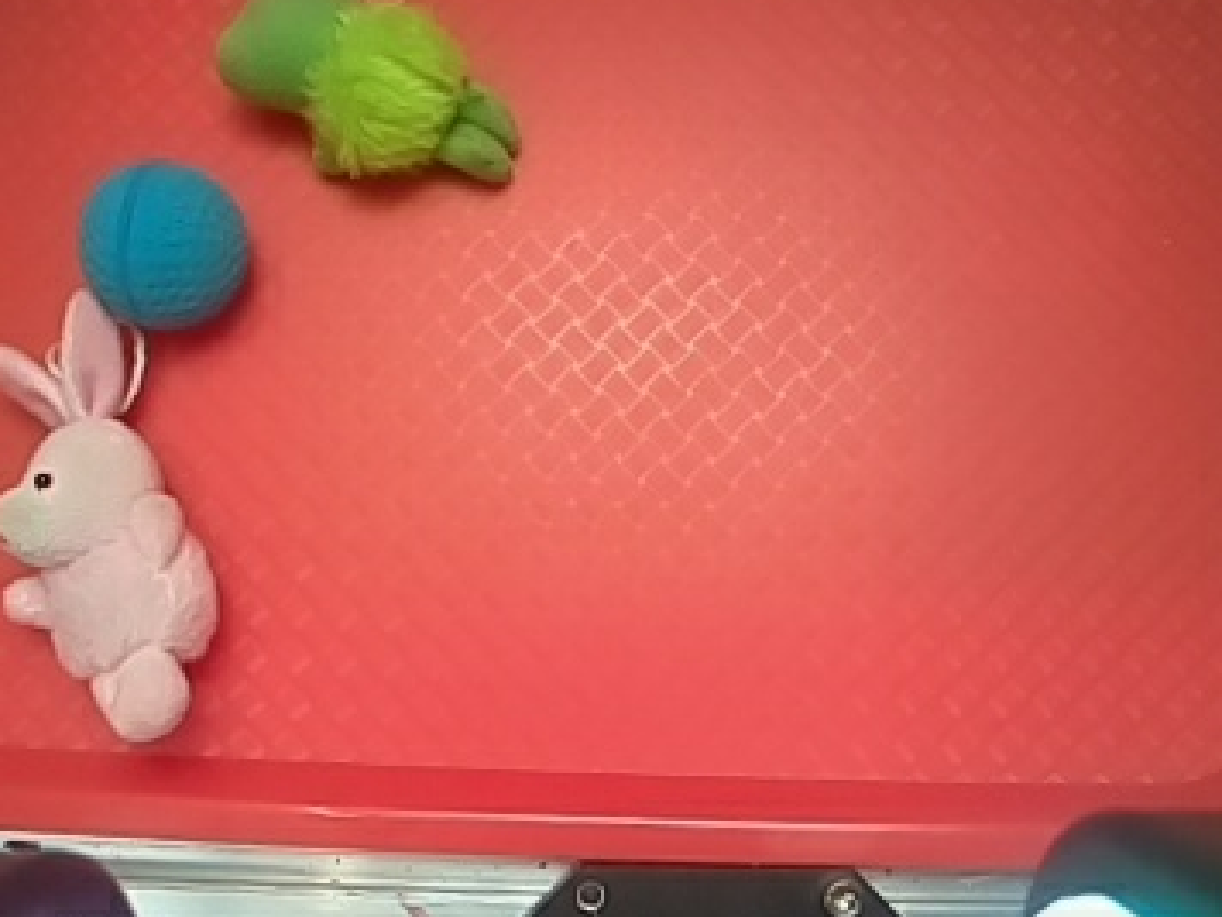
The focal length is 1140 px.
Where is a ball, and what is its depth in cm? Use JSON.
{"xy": [163, 245], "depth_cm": 29.3}
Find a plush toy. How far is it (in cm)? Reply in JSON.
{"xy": [375, 77], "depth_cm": 29.7}
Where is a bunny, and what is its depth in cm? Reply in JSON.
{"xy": [101, 537], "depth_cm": 28.6}
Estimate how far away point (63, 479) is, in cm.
28.6
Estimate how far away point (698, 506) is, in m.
0.31
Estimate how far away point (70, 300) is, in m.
0.32
